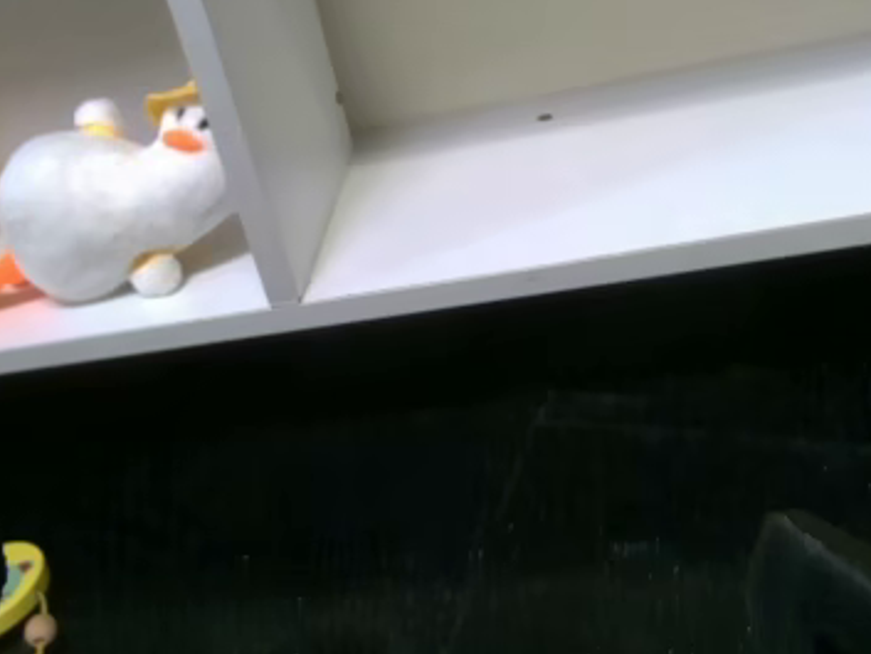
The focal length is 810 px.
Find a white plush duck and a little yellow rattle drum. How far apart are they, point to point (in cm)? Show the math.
White plush duck: pixel (94, 203), depth ≈ 34.1 cm
Little yellow rattle drum: pixel (23, 598), depth ≈ 32.7 cm
Offset in the image plane ≈ 16.4 cm
Depth offset = 34.1 - 32.7 = 1.4 cm
Distance = √(offset in the image plane² + depth offset²) = √(16.4² + 1.4²) = 16.5 cm
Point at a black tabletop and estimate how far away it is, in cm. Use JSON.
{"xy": [590, 425], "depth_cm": 34.9}
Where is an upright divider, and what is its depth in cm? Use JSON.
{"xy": [228, 33], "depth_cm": 29.1}
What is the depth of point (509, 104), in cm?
48.5
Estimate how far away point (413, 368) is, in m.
0.411
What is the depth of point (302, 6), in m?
0.414
